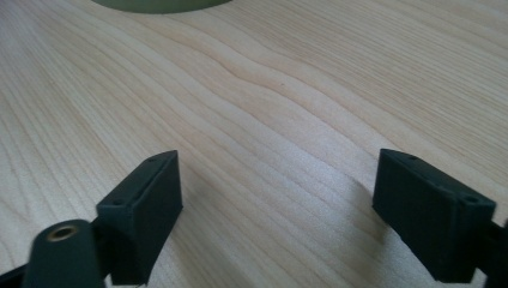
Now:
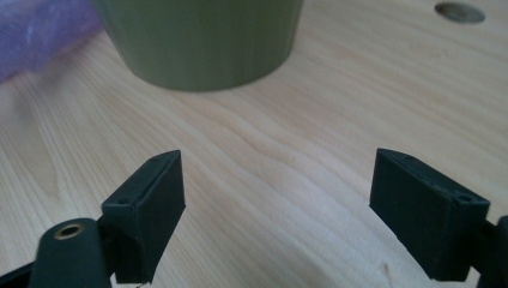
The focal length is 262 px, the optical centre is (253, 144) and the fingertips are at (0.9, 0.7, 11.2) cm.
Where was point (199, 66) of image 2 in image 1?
out of view
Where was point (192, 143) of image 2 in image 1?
[156, 71]
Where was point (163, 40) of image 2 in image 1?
out of view
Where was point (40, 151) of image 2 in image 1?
out of view
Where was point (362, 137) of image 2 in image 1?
[368, 57]
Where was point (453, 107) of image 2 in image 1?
[481, 19]
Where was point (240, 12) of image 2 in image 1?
out of view
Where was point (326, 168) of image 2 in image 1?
[324, 94]
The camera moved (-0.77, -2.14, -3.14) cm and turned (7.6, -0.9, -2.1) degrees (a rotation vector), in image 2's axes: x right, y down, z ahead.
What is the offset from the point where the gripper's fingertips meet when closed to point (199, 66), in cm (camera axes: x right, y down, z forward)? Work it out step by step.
Same point in image 1: out of view, so can't triangulate
Estimated depth ~ 18.4 cm
Right of the camera = (x - centre x) * depth / focal length = (199 - 253) * 18.4 / 262 = -3.8 cm
Down from the camera = (y - centre y) * depth / focal length = (66 - 144) * 18.4 / 262 = -5.5 cm
From the fingertips = (right, down, depth) - fingertips = (-3.8, -5.5, 18.4) - (0.9, 0.7, 11.2) = (-4.7, -6.2, 7.2) cm
If I closed now, would that point be between the fingertips? no
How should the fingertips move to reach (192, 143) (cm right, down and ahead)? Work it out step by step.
Same point in image 1: (156, 71)
Lens distortion: small
Corrected for the turn = (156, 71) rotated by (-7.6, 0.9, 2.1) degrees = (165, 104)
Parallax in y = 104 - 143 = -39 px
Pixels from centre = 104 - 144 = -40 px
Depth = (focal length * move down - pixels from centre * move ahead) / parallax = (262 * (-2.14) - (-40) * (-3.14)) / (-39) = (-560.68 - 125.6) / (-39) = -686.28 / (-39) = 17.6 cm
Right of the camera = (x - centre x) * depth / focal length = (192 - 253) * 17.6 / 262 = -4.1 cm
Down from the camera = (y - centre y) * depth / focal length = (143 - 144) * 17.6 / 262 = -0.1 cm
From the fingertips = (right, down, depth) - fingertips = (-4.1, -0.1, 17.6) - (0.9, 0.7, 11.2) = (-5.0, -0.8, 6.4) cm
If I closed now, would that point be between the fingertips? no
